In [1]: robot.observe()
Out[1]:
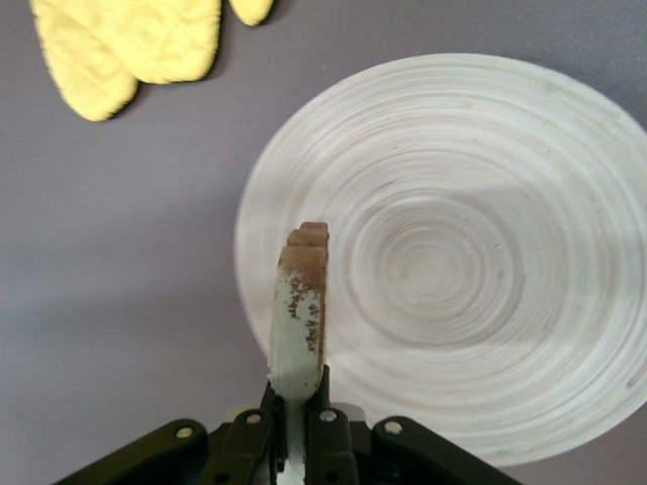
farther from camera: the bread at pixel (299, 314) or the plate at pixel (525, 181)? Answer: The plate
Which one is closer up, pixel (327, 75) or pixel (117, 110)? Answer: Pixel (327, 75)
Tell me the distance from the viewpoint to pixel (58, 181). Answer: 0.418 m
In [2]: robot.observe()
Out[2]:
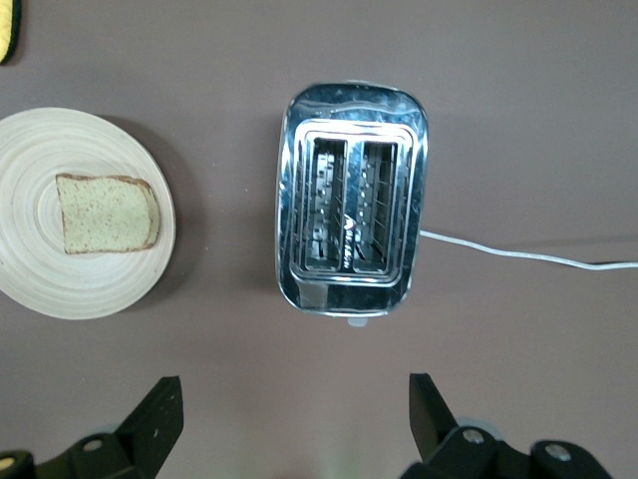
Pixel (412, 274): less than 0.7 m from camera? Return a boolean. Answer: True
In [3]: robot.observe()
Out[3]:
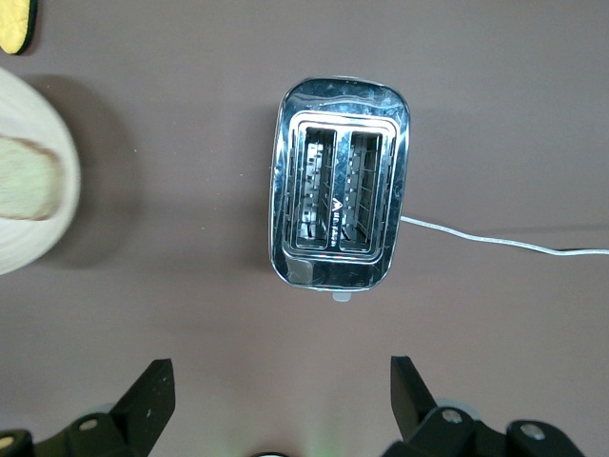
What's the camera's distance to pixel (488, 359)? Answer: 0.669 m
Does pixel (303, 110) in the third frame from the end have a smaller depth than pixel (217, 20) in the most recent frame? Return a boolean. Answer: True
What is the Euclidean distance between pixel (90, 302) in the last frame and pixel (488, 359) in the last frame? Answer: 0.718 m
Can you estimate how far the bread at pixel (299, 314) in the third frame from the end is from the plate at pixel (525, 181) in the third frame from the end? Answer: 0.195 m
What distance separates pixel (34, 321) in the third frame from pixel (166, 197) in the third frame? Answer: 0.330 m
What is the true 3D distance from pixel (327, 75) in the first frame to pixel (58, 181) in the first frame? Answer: 0.320 m
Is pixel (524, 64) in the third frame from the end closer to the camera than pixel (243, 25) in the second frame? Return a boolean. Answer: True
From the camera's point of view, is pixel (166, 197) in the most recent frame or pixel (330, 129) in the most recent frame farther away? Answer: Pixel (166, 197) in the most recent frame
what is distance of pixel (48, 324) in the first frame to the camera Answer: 0.481 m
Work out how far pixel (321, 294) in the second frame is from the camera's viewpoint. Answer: 0.419 m
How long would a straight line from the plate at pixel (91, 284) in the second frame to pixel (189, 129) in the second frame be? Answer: 0.278 m
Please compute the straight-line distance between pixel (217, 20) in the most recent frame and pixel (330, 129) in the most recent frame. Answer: 0.293 m
